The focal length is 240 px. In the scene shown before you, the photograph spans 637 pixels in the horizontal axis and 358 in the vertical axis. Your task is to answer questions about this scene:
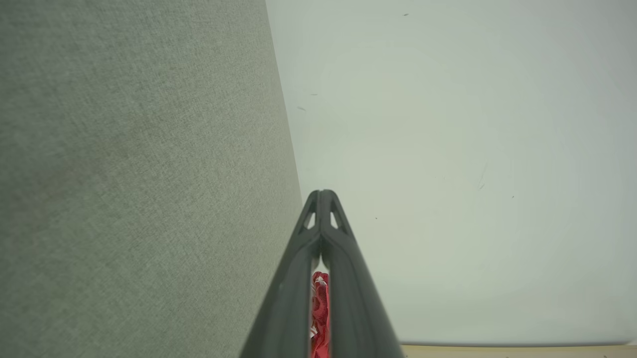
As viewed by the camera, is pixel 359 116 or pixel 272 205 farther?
pixel 359 116

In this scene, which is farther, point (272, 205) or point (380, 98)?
point (380, 98)

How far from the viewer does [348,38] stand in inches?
18.97

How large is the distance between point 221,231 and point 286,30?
44.4 cm

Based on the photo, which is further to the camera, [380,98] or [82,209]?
[380,98]

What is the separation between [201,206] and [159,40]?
12.6 centimetres

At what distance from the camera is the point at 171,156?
169mm

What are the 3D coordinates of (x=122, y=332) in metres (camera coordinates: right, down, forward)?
(-0.115, 0.084, 0.132)

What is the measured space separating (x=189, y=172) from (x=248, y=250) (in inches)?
5.01

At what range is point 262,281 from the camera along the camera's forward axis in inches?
12.31

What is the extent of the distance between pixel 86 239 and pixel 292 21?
0.512m

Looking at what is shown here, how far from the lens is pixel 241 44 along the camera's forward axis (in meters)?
0.285

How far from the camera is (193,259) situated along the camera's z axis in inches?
7.50

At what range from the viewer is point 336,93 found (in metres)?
0.546

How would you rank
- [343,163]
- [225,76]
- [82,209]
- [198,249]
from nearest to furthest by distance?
1. [82,209]
2. [198,249]
3. [225,76]
4. [343,163]

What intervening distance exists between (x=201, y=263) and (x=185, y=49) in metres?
0.176

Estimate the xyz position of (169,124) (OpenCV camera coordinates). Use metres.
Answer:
(-0.108, -0.046, 0.168)

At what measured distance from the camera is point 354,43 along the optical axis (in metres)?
0.486

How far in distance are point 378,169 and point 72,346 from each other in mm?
607

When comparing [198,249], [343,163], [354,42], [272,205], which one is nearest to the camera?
[198,249]

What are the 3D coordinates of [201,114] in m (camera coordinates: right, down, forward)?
(-0.102, -0.065, 0.205)

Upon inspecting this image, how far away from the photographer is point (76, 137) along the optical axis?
0.110 meters

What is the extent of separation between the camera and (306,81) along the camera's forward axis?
534mm
